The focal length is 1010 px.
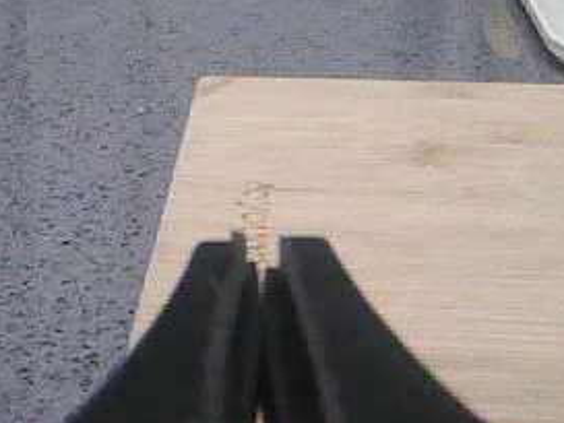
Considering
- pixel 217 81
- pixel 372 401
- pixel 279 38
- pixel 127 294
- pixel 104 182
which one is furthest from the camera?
pixel 279 38

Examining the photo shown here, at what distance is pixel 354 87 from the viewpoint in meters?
0.375

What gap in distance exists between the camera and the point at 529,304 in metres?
0.260

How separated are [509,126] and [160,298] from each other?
15.0cm

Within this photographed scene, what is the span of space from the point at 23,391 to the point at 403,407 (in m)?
0.182

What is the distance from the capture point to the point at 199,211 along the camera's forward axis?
0.293m

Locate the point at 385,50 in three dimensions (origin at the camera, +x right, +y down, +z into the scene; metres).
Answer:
(0.048, -0.074, 0.460)

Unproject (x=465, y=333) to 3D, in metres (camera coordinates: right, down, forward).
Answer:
(0.044, 0.028, 0.249)

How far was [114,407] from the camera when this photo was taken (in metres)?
0.084

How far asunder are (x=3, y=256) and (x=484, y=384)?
14.5 centimetres

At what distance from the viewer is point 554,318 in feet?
0.837

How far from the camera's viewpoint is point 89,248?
305 mm

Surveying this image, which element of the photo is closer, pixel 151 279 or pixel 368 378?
pixel 368 378

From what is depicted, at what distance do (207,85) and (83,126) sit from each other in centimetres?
5.0

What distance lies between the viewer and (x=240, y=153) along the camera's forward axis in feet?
1.069

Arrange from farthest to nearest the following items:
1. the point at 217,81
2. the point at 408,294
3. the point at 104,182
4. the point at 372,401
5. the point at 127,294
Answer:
1. the point at 217,81
2. the point at 104,182
3. the point at 127,294
4. the point at 408,294
5. the point at 372,401

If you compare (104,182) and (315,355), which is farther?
(104,182)

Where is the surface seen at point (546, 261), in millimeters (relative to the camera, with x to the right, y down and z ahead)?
(70, 13, 276)

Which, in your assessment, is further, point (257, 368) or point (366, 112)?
point (366, 112)

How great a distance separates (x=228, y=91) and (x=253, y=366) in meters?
0.265

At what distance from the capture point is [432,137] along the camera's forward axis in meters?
0.340

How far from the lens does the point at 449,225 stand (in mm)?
290
